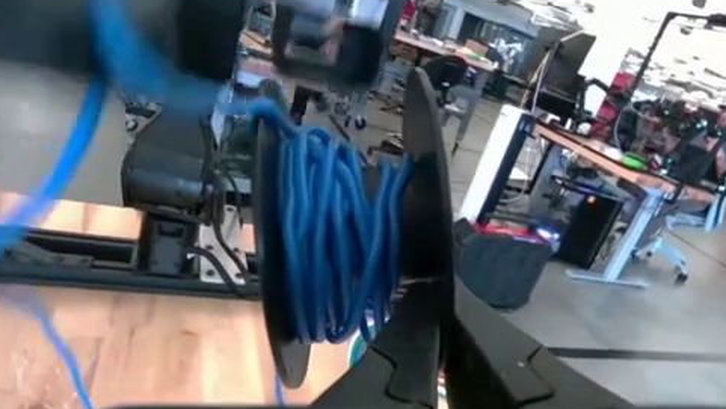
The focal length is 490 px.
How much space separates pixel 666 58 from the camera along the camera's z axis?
3.434 m

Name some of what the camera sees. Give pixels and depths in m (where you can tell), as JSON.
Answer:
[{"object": "blue coil", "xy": [331, 245], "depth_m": 0.112}, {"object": "loose strand", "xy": [116, 49]}]

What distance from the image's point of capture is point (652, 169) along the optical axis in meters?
2.879

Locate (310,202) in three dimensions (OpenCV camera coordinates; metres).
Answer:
(-0.012, 0.000, 0.112)

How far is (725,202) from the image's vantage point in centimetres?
306.9

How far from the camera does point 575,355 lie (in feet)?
6.885

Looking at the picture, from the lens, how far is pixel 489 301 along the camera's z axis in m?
2.251

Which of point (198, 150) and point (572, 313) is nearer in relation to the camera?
point (198, 150)

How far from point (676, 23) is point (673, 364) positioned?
2451 mm

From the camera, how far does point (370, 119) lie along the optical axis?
189.22 inches

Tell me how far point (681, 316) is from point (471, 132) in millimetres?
2569

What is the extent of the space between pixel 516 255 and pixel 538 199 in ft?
4.463

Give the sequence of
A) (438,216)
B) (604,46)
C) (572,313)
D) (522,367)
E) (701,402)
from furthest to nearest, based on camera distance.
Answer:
(604,46) → (572,313) → (701,402) → (438,216) → (522,367)

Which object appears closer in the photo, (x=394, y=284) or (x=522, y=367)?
(x=522, y=367)

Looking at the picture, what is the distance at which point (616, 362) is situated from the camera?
2136mm

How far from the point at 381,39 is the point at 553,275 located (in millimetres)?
2967

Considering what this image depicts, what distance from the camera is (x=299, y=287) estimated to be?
0.111 m

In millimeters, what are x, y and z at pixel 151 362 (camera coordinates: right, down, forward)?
(-179, 135, 414)
